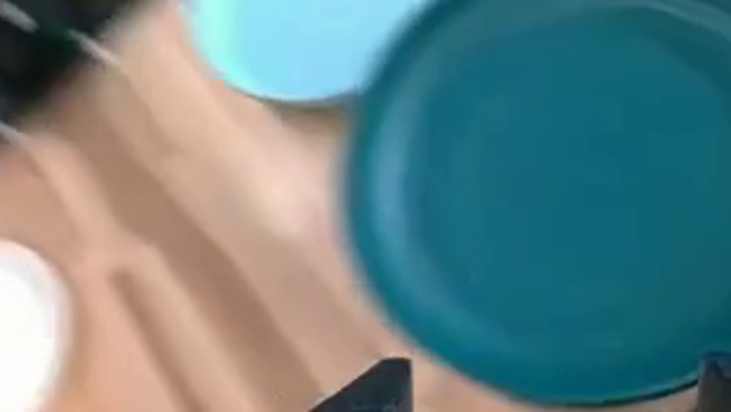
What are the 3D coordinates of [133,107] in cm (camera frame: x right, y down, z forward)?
(-19.1, -8.2, 69.3)

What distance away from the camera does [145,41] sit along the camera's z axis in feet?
2.381

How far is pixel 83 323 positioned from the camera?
0.610m

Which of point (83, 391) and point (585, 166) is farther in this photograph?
point (83, 391)

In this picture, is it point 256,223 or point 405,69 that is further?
point 256,223

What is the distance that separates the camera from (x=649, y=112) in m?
0.304

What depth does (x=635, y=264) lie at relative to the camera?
28.1 cm

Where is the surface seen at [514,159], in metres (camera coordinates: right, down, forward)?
(0.065, -0.020, 0.325)

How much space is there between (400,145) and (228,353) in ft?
0.858

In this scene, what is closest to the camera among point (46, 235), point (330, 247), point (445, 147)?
point (445, 147)

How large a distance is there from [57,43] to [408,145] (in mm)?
504

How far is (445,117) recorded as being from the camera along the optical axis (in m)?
0.342

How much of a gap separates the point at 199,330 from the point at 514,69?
322 mm

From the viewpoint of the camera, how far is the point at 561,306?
0.286 meters

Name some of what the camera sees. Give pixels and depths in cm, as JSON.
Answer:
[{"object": "dark teal plate", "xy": [602, 150], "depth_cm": 30.8}]

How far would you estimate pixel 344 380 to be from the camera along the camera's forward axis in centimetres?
49.2

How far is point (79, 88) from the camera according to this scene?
2.408 ft

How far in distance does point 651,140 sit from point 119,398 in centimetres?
42.4
